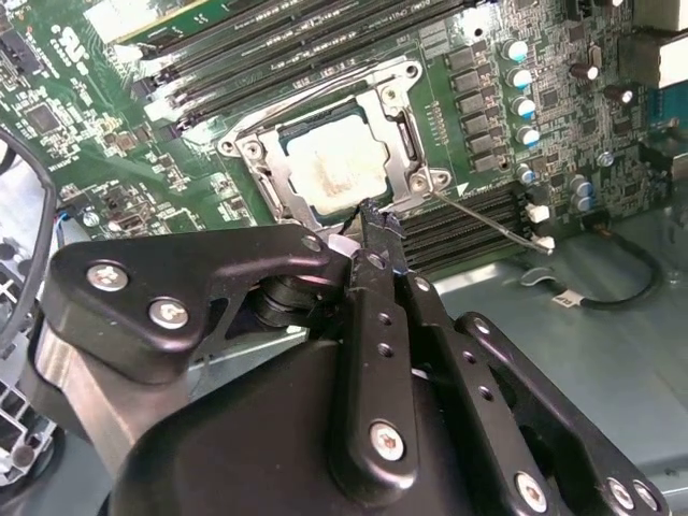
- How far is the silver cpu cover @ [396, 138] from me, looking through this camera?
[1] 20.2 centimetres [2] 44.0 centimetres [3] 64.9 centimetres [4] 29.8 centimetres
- [1] 20.2 centimetres
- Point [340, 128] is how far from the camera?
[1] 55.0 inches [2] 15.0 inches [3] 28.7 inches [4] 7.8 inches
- [4] 7.8 inches
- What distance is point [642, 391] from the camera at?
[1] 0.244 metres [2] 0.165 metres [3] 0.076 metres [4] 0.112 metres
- [2] 0.165 metres
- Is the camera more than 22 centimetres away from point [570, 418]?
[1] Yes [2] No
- [2] No
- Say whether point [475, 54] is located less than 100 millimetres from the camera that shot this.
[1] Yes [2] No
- [2] No
